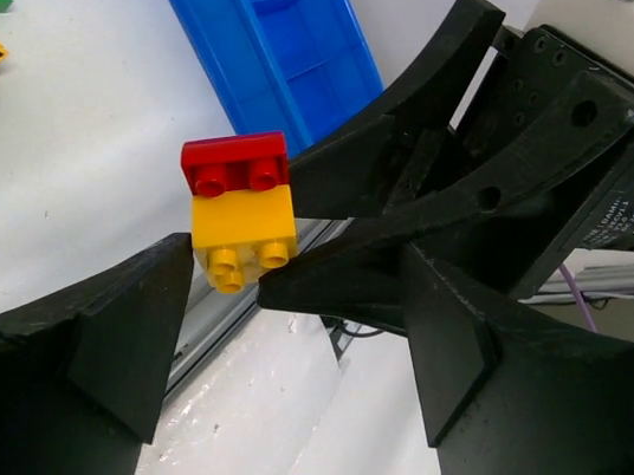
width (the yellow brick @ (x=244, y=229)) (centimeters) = 3.1
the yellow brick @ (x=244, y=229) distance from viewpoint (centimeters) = 14.2
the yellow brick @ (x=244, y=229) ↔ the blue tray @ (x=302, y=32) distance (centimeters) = 50.6
